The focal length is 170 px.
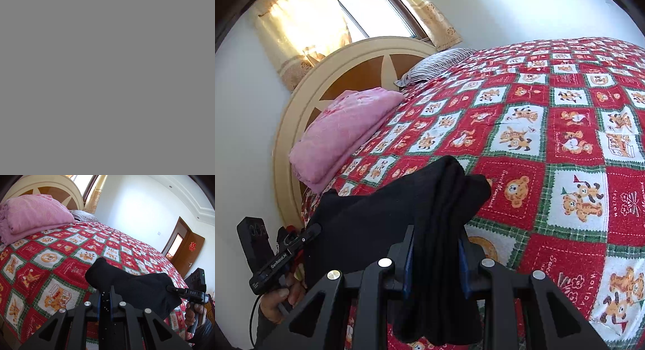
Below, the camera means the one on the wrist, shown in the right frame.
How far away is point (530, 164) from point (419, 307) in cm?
19.4

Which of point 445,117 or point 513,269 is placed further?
point 445,117

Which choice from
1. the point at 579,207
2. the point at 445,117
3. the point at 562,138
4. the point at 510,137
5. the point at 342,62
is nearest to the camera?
the point at 579,207

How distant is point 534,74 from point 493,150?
0.30 meters

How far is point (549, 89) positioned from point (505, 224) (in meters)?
0.32

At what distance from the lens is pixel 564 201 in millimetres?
135

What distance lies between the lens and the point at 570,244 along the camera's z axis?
105mm

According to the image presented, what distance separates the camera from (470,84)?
48.4cm

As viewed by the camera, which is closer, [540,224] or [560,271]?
[560,271]

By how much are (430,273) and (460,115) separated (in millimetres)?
348

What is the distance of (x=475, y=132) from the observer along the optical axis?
0.29 m

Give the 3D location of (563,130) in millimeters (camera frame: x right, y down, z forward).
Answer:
(198, -70, 194)

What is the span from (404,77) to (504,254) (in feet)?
4.12

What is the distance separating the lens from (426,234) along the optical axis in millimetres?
100

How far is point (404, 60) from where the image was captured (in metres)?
1.14

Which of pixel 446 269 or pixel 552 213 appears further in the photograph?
pixel 552 213

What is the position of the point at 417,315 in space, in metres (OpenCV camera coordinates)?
(-0.008, 0.087, 0.081)

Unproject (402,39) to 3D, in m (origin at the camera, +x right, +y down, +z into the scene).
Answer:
(-0.230, -1.117, 1.077)

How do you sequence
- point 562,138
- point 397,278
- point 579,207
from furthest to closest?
1. point 562,138
2. point 579,207
3. point 397,278

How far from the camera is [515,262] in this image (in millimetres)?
125

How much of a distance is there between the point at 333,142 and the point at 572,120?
26.89 inches

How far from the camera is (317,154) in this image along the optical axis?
0.52 m

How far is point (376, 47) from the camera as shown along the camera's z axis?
0.96 metres
